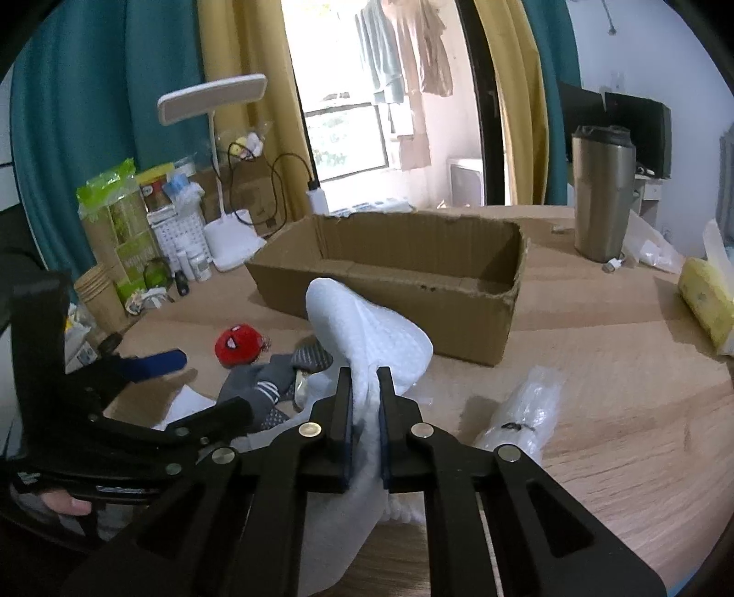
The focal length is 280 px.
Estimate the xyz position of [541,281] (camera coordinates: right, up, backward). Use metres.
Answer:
(0.193, 0.021, -0.263)

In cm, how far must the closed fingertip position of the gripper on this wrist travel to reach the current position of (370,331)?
2.3

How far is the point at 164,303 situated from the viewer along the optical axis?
39.2 cm

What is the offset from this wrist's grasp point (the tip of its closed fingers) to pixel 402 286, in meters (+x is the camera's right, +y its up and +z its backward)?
(0.024, 0.045, -0.047)

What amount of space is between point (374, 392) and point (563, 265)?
0.299m

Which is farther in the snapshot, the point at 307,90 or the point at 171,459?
the point at 307,90

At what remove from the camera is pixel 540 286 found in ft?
0.841

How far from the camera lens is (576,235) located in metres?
0.286

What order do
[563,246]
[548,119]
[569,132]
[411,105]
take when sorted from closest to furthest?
[563,246] → [548,119] → [569,132] → [411,105]

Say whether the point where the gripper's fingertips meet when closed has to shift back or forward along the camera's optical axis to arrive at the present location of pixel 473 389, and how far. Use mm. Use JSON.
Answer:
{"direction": "forward", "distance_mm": 52}

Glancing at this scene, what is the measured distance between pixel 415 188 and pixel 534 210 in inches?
86.16

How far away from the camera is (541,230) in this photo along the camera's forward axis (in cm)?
35.8

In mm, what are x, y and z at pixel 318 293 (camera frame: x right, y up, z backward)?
(-23, 3, -142)

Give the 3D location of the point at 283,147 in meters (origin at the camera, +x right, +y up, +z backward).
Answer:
(-0.181, 0.350, -0.563)

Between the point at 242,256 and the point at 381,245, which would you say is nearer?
the point at 381,245

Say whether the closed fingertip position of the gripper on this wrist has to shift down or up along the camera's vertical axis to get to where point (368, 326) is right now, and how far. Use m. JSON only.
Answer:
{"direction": "up", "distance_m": 0.024}

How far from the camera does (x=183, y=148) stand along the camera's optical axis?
0.545 m

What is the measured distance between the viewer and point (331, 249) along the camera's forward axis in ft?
1.204

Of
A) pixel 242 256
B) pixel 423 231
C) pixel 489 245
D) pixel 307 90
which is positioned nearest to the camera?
pixel 489 245

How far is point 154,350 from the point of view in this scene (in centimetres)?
29.0

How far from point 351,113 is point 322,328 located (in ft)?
8.022

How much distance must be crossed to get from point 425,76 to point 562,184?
1.054 m

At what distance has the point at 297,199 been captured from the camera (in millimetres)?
621

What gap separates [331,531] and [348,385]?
5.6 centimetres

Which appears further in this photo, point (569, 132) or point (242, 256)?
point (569, 132)

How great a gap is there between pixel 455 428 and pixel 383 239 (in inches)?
8.48

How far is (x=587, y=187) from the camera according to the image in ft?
0.762
